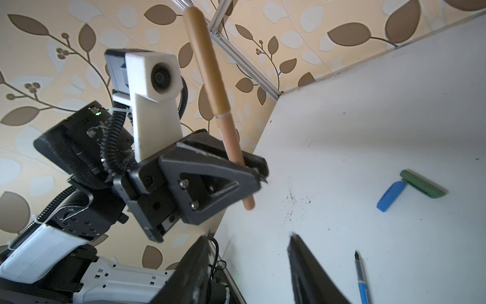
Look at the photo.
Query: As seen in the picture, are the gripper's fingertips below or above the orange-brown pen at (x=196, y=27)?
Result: below
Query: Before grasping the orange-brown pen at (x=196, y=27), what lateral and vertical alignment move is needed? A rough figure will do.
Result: 3cm to the left, then 10cm up
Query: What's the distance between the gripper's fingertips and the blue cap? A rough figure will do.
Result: 32cm
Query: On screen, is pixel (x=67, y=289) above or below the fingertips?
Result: below
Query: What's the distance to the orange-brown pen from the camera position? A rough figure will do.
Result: 10cm
